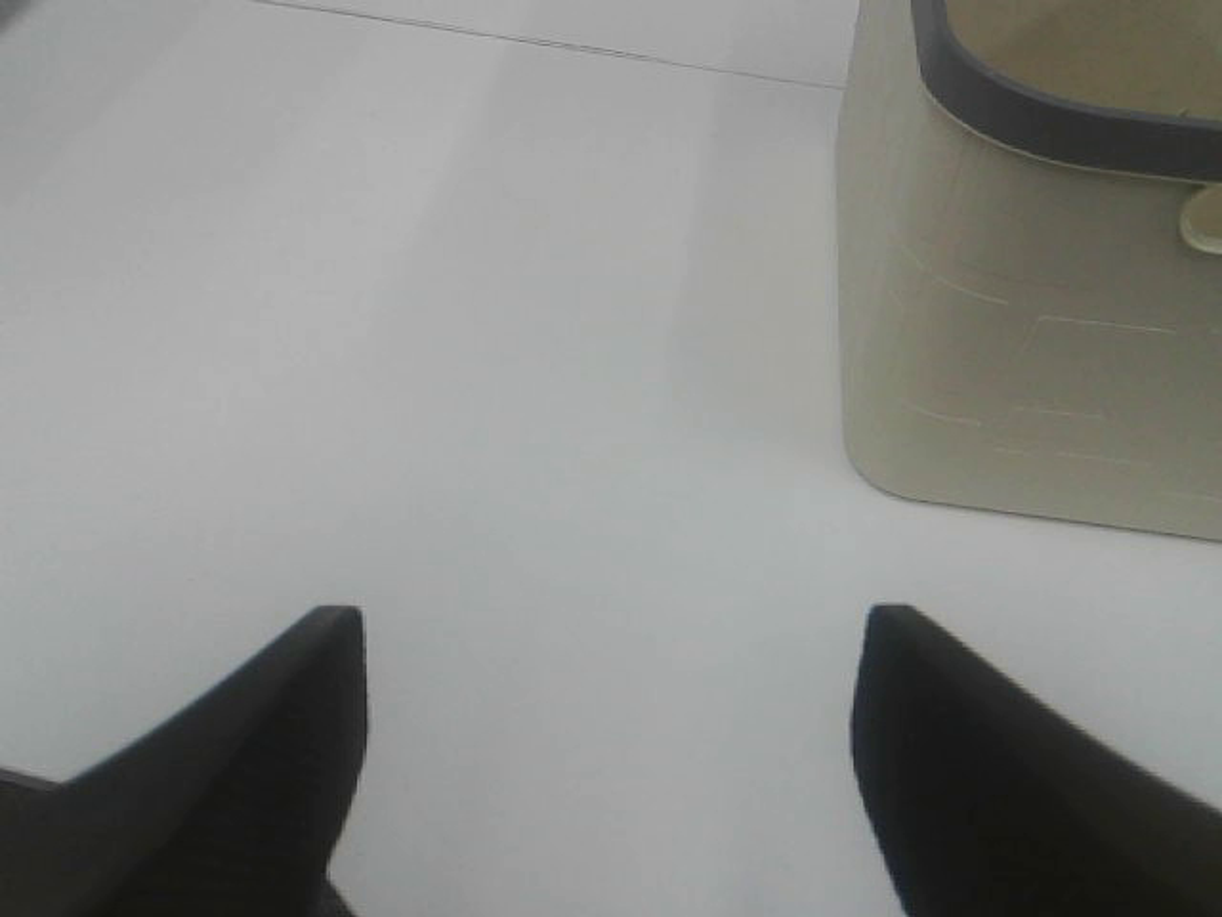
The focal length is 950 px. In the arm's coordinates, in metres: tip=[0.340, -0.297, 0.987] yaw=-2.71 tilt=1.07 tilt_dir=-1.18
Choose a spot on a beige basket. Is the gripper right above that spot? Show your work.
Beige basket: at (1033, 268)
Going straight down, the gripper lands: below the picture
Offset right in the picture: about 0.153 m
Offset up in the picture: about 0.193 m
Picture right, in the arm's axes = (cos(yaw), sin(yaw)) = (cos(-2.71), sin(-2.71)) = (-0.908, -0.418)
Picture up, in the arm's axes = (-sin(yaw), cos(yaw)) = (0.418, -0.908)
Move = offset right * picture right + offset up * picture up = 0.153 * (-0.908, -0.418) + 0.193 * (0.418, -0.908) = (-0.058, -0.239) m
Target = tip + move = (0.340, -0.297) + (-0.058, -0.239) = (0.282, -0.536) m
Length of the move = sqrt((-0.058)^2 + (-0.239)^2) = 0.246 m
Lined up (within 0.02 m)? 0.246 >= 0.02, so no
